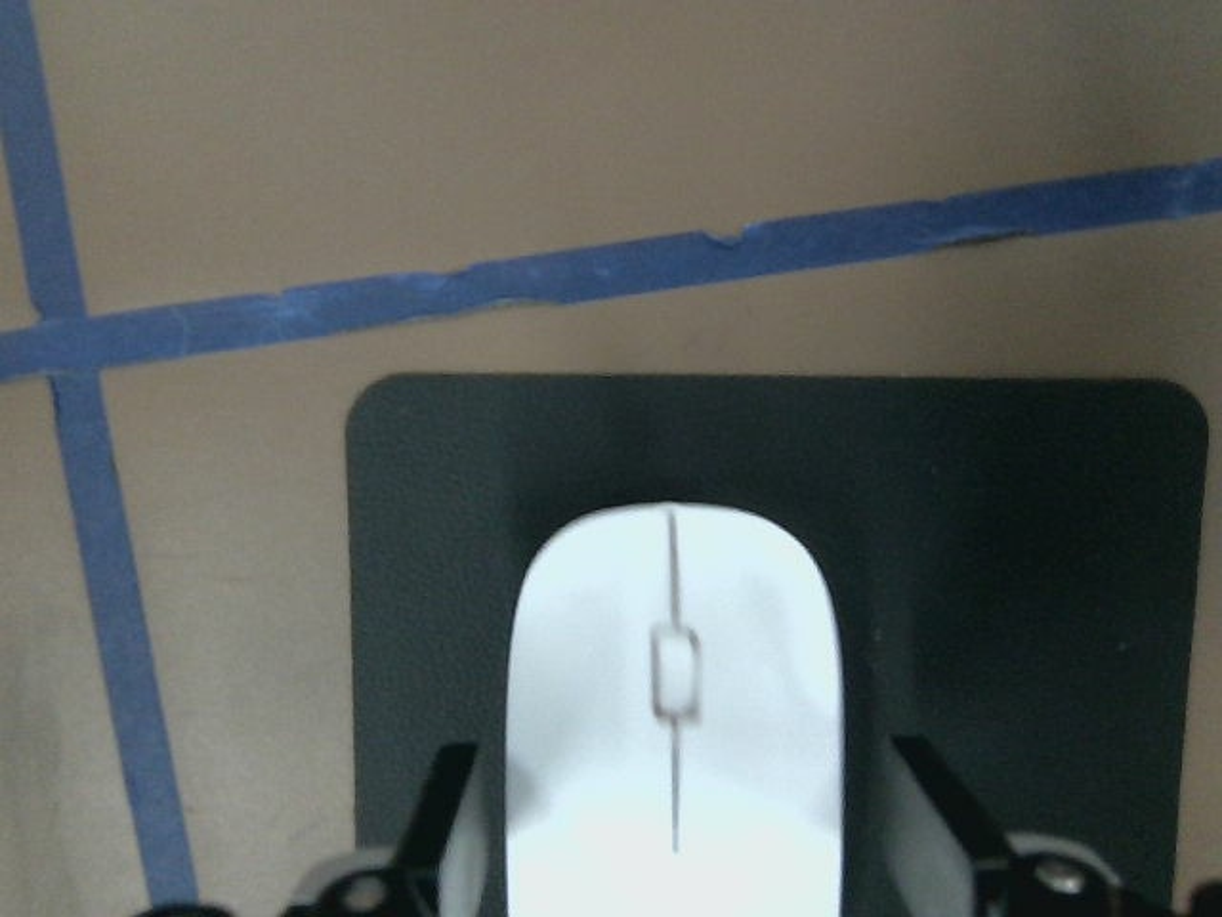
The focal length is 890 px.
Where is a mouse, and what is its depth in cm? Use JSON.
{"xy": [676, 705], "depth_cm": 15.9}
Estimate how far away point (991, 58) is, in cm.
16.5
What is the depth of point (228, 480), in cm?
17.0
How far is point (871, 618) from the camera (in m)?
0.173
